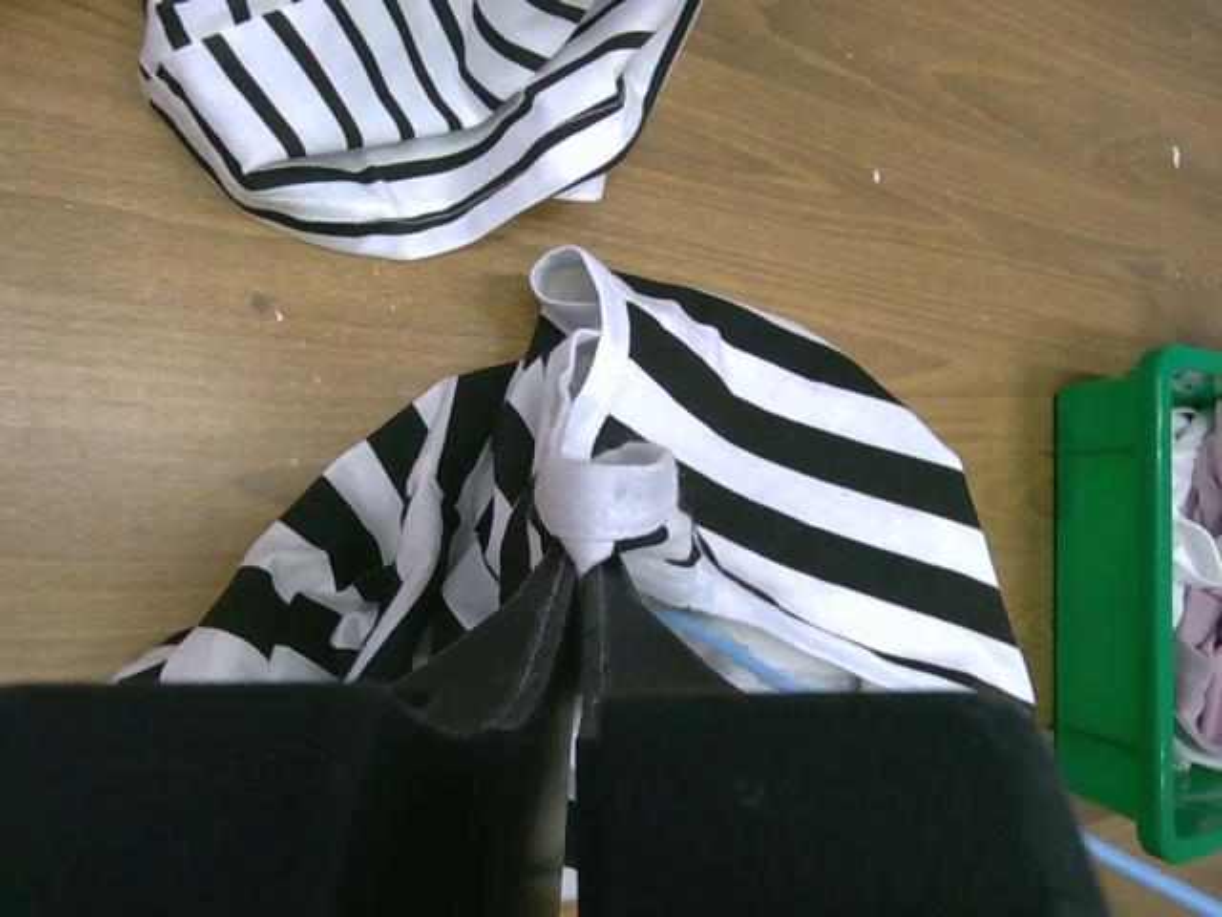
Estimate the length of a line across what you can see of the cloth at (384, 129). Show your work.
Physical size: about 15.0 cm
Edges: (172, 129), (640, 129)
Size in pixels = 640 - 172 = 468 px
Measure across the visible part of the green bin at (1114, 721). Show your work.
Physical size: about 22.6 cm
Edges: (1137, 363), (1137, 833)
Size in pixels = 833 - 363 = 470 px
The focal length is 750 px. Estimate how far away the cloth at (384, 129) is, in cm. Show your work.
Distance from the camera = focal length * physical size / size in pixels = 750 * 15.0 / 468 = 24.0 cm
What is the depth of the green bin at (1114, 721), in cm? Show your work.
Distance from the camera = focal length * physical size / size in pixels = 750 * 22.6 / 470 = 36.1 cm
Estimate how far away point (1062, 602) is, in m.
0.40
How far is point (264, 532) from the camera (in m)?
0.23
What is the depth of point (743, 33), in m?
0.32
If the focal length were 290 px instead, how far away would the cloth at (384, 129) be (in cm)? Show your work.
Distance from the camera = focal length * physical size / size in pixels = 290 * 15.0 / 468 = 9.3 cm
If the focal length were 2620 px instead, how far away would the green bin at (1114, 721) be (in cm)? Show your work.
Distance from the camera = focal length * physical size / size in pixels = 2620 * 22.6 / 470 = 126.0 cm
